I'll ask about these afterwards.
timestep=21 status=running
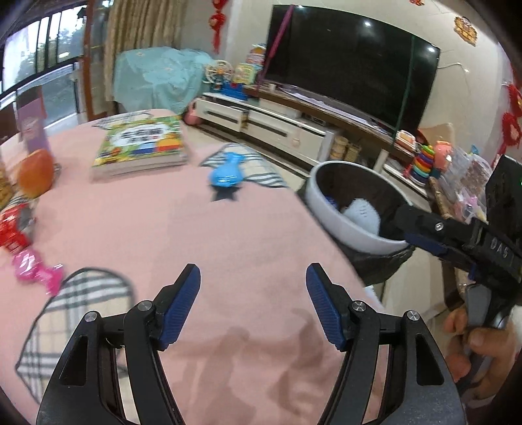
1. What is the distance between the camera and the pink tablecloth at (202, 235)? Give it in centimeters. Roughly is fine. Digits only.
21
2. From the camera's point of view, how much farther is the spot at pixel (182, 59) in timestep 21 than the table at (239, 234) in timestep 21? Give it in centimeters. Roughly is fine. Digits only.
117
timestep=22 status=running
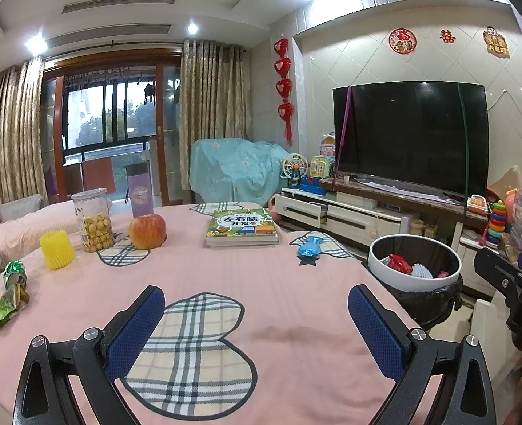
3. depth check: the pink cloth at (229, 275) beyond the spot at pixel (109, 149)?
nope
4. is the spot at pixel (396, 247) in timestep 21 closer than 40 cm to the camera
yep
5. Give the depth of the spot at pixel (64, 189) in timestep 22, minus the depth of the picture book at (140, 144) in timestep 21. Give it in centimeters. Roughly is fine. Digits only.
158
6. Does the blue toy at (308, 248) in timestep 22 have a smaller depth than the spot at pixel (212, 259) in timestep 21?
nope
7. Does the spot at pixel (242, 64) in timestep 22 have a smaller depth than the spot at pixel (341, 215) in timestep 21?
nope
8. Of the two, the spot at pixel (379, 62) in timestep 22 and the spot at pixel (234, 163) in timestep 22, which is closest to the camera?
spot at pixel (379, 62) in timestep 22
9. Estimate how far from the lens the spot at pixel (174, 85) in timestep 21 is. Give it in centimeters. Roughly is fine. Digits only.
133
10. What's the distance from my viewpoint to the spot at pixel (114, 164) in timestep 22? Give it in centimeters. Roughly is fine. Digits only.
315
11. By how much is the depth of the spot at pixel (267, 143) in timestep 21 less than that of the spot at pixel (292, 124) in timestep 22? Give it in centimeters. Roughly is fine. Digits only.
76
